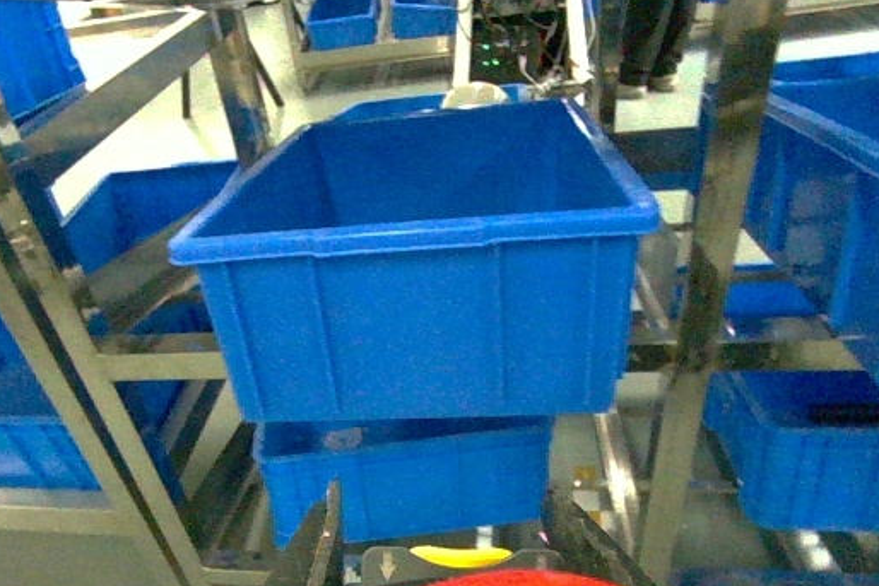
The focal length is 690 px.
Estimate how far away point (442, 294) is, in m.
0.511
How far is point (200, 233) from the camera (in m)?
0.545
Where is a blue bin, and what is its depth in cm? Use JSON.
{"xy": [421, 265], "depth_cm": 49.8}
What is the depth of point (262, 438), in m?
1.018
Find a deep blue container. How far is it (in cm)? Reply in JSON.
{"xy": [813, 477], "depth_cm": 92.9}
